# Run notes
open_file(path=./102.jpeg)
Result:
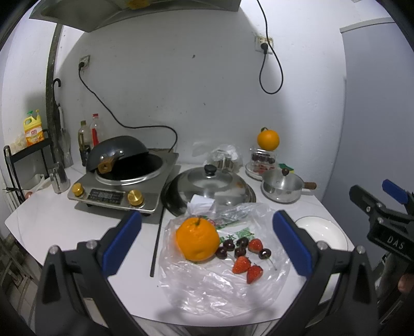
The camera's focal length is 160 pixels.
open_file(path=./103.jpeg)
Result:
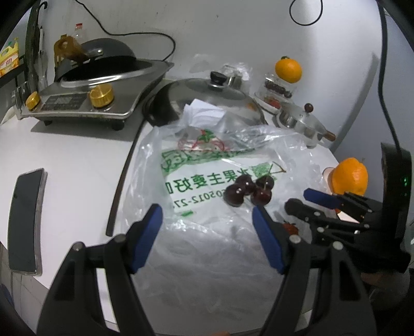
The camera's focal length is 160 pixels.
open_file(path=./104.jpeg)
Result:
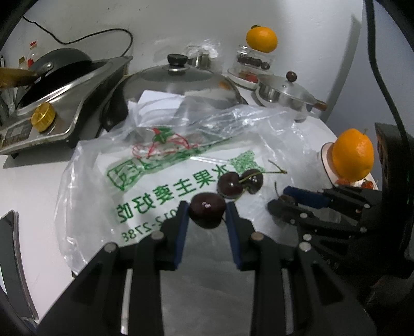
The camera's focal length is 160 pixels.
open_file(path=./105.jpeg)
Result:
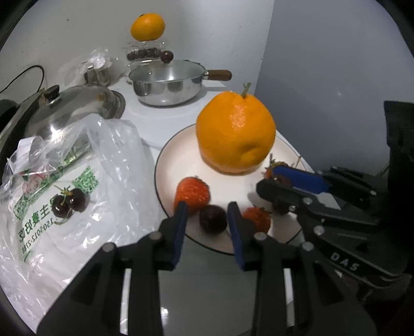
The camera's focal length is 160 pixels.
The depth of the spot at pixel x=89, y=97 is 9.0 inches.
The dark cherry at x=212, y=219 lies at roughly 5.2 inches from the camera.
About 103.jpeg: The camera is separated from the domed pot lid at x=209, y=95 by 11.8 inches.
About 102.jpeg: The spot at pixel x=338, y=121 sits 26.5 inches from the camera.
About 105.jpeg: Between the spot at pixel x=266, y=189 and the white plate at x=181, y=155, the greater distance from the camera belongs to the white plate at x=181, y=155.
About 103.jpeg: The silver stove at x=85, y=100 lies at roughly 7.6 inches from the camera.
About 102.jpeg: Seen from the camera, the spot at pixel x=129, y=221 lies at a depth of 3.5 inches.
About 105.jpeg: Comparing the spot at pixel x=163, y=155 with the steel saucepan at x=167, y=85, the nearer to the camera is the spot at pixel x=163, y=155.
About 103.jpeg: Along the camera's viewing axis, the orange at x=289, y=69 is 15.3 inches out.
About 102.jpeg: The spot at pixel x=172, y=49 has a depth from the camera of 23.0 inches.
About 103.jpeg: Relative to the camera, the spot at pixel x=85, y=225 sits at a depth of 5.3 inches.
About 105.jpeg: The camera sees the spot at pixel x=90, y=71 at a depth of 11.5 inches.
